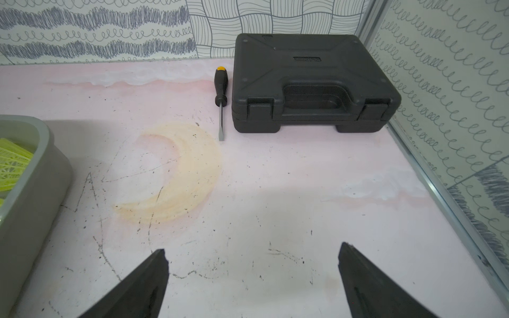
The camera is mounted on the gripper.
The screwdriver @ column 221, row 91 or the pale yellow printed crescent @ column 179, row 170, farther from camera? The more distant is the screwdriver.
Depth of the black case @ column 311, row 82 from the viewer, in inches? I'd say 9.8 inches.
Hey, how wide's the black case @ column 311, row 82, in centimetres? 22.2 centimetres, roughly.
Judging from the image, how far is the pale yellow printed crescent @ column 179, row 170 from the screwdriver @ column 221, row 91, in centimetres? That's roughly 14.7 centimetres.
